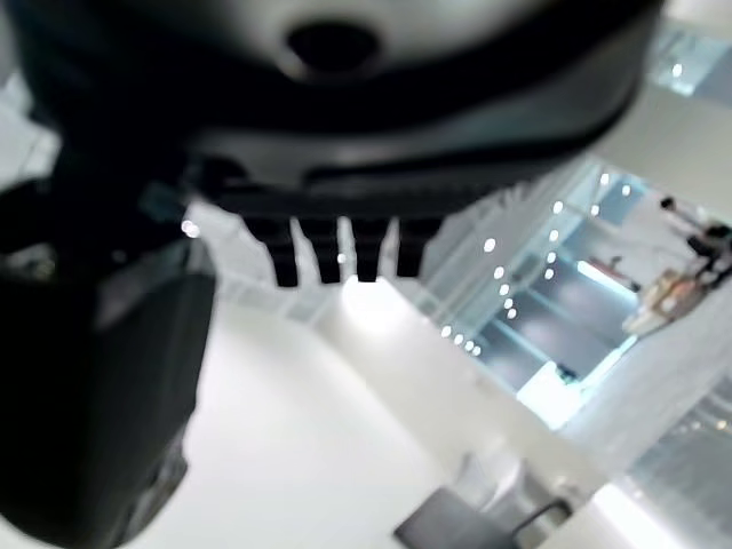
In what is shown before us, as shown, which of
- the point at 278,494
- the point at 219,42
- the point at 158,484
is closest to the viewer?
the point at 219,42

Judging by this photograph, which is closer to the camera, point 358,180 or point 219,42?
point 219,42

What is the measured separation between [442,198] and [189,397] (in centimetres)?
7.2

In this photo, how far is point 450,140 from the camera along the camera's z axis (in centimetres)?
5.2

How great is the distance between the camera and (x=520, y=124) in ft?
0.168

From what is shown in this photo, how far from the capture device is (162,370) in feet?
0.226

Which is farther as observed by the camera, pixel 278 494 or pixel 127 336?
pixel 278 494

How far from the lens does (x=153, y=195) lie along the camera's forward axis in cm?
6.0

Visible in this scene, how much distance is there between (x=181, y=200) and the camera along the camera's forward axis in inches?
2.50

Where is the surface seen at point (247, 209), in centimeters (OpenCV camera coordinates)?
(-2.4, -1.6, 7.1)

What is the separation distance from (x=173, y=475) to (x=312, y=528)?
1.207m

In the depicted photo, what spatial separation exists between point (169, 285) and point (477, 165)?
0.058 meters

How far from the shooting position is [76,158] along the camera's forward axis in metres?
0.055

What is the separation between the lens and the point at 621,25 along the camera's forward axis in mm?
43

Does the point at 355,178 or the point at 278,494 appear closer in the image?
the point at 355,178

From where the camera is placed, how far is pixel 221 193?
63mm

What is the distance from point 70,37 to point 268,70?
0.023m

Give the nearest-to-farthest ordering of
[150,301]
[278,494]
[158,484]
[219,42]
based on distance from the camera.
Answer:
1. [219,42]
2. [150,301]
3. [158,484]
4. [278,494]

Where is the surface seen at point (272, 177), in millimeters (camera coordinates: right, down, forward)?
(-16, -19, 60)

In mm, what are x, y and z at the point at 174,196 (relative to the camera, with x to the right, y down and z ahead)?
(-34, -16, 62)

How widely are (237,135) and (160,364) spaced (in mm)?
46

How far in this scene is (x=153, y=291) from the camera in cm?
6.0

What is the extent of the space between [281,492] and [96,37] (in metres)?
1.288
